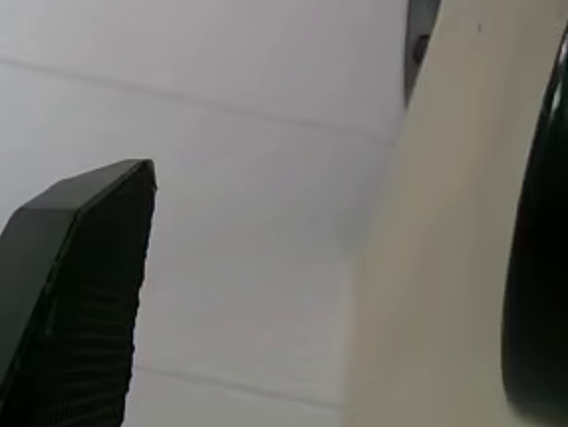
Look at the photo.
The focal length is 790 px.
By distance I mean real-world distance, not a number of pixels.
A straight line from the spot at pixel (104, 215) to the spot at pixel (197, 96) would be 773 mm long.
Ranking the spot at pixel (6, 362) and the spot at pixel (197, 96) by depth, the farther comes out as the spot at pixel (197, 96).
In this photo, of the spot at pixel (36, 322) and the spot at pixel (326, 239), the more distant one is the spot at pixel (326, 239).
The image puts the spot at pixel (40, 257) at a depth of 73 mm.
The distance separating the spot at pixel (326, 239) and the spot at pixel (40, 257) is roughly 719 mm.
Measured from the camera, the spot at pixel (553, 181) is 93 mm away.
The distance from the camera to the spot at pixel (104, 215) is 84 mm.
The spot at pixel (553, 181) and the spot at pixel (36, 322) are 61 mm apart.
